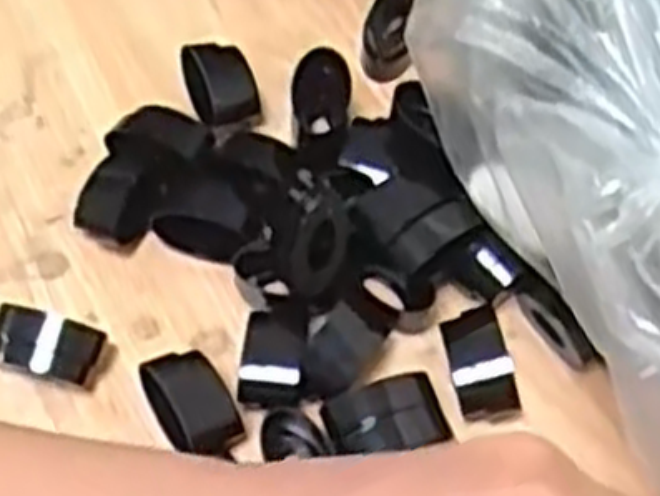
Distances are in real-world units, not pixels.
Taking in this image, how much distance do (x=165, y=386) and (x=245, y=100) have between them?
0.368 feet

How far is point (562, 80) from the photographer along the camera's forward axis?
0.927 ft

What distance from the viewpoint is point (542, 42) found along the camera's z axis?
0.943 ft

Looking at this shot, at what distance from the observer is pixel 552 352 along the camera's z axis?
36.7 centimetres

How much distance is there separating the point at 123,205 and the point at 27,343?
5.5 centimetres

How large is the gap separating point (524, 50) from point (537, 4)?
1.3 centimetres

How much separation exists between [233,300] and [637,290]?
0.536ft

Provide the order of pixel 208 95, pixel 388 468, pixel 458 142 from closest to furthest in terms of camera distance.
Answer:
pixel 388 468, pixel 458 142, pixel 208 95

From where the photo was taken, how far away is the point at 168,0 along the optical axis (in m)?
0.440

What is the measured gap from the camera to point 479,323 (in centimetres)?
36.4

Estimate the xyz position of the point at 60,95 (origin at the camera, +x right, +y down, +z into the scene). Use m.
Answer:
(-0.095, -0.054, 0.415)

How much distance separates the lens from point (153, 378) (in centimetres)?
34.7

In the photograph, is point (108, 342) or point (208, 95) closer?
point (108, 342)

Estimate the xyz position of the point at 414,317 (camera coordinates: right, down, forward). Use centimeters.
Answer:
(2.6, 2.2, 37.2)

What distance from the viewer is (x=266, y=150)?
394 mm

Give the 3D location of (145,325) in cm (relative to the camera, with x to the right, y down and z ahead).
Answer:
(-5.8, 2.4, 37.4)

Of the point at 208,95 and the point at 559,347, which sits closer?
the point at 559,347

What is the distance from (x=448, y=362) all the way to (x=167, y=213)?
10.0 centimetres

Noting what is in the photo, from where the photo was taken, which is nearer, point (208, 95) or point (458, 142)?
point (458, 142)

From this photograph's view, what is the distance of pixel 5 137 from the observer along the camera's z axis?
405 mm

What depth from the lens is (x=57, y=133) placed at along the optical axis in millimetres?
407

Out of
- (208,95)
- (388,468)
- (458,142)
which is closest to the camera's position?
(388,468)
